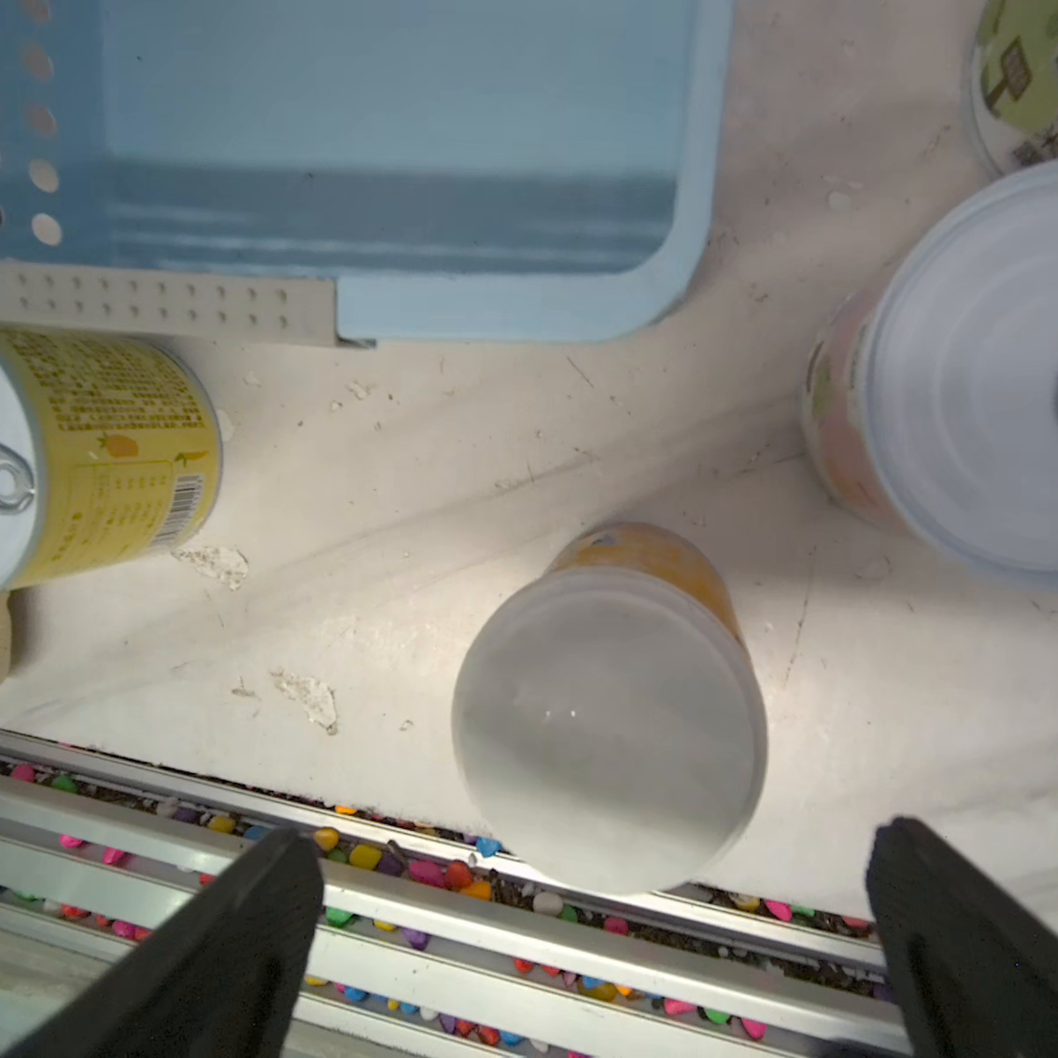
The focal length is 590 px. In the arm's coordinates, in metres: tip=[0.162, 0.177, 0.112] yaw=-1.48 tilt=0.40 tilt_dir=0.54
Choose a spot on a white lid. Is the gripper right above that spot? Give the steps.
White lid: pixel (607, 714)
Spot straight below the gripper: (615, 767)
Error right in the image: about -0.001 m
Error up in the image: about 0.011 m
Image right, in the arm's axes = (cos(yaw), sin(yaw)) = (cos(-1.48), sin(-1.48)) = (0.091, -0.996)
Image up, in the arm's axes = (-sin(yaw), cos(yaw)) = (0.996, 0.091)
Move = error right * image right + error up * image up = -0.001 * (0.091, -0.996) + 0.011 * (0.996, 0.091) = (0.011, 0.002) m
Goal = tip + move = (0.162, 0.177) + (0.011, 0.002) = (0.173, 0.179) m
Distance to move = sqrt(0.011^2 + 0.002^2) = 0.011 m
Lined up (within 0.02 m)? 0.011 < 0.02, so yes
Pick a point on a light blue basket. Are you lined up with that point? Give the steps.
Light blue basket: pixel (448, 167)
Spot straight below the gripper: (615, 767)
Error right in the image: about -0.063 m
Error up in the image: about 0.141 m
Image right, in the arm's axes = (cos(yaw), sin(yaw)) = (cos(-1.48), sin(-1.48)) = (0.091, -0.996)
Image up, in the arm's axes = (-sin(yaw), cos(yaw)) = (0.996, 0.091)
Move = error right * image right + error up * image up = -0.063 * (0.091, -0.996) + 0.141 * (0.996, 0.091) = (0.135, 0.076) m
Goal = tip + move = (0.162, 0.177) + (0.135, 0.076) = (0.297, 0.253) m
Distance to move = sqrt(0.135^2 + 0.076^2) = 0.155 m
Lined up (within 0.02 m)? 0.155 >= 0.02, so no
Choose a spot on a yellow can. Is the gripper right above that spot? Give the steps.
Yellow can: pixel (12, 457)
Spot straight below the gripper: (615, 767)
Error right in the image: about -0.158 m
Error up in the image: about 0.058 m
Image right, in the arm's axes = (cos(yaw), sin(yaw)) = (cos(-1.48), sin(-1.48)) = (0.091, -0.996)
Image up, in the arm's axes = (-sin(yaw), cos(yaw)) = (0.996, 0.091)
Move = error right * image right + error up * image up = -0.158 * (0.091, -0.996) + 0.058 * (0.996, 0.091) = (0.043, 0.163) m
Goal = tip + move = (0.162, 0.177) + (0.043, 0.163) = (0.205, 0.340) m
Distance to move = sqrt(0.043^2 + 0.163^2) = 0.169 m
Lined up (within 0.02 m)? 0.169 >= 0.02, so no
